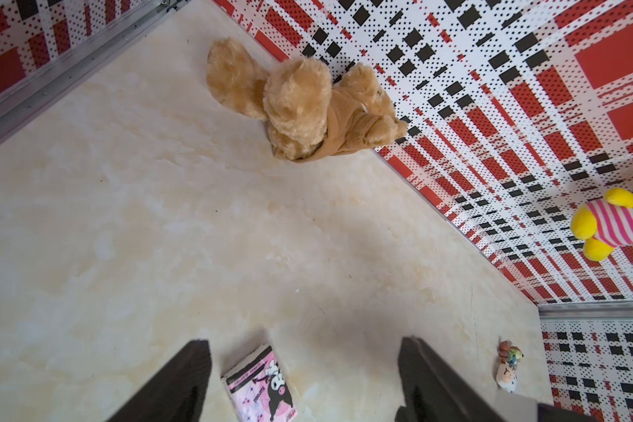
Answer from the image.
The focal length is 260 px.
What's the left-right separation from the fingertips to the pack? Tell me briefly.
About 41 mm to the left, I think.
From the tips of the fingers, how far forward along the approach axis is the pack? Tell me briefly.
91 mm from the fingertips.
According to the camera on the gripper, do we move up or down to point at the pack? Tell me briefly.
Down, toward the pack.
